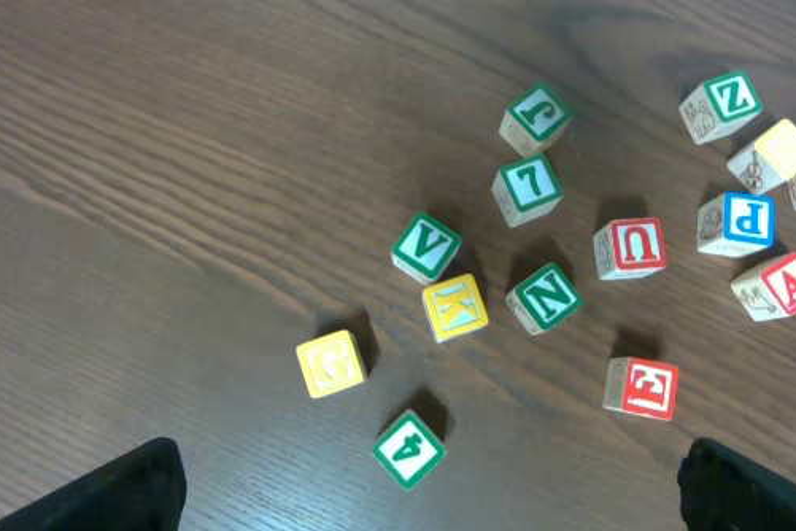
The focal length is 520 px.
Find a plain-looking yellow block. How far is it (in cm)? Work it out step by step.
Pixel: (326, 355)
Edges: (302, 373), (358, 354)
Size in the image = sqrt((358 - 302)^2 + (373 - 354)^2) = 59 px
Actual size ≈ 3.2 cm
Distance = focal length * actual size / size in the image = 520 * 3.2 / 59 = 28.2 cm
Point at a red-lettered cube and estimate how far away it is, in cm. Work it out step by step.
Pixel: (641, 388)
Edges: (637, 414), (646, 359)
Size in the image = sqrt((646 - 637)^2 + (414 - 359)^2) = 56 px
Actual size ≈ 3.0 cm
Distance = focal length * actual size / size in the image = 520 * 3.0 / 56 = 27.9 cm
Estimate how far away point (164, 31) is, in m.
0.347
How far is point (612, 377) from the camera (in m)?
0.302
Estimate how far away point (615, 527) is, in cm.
29.9
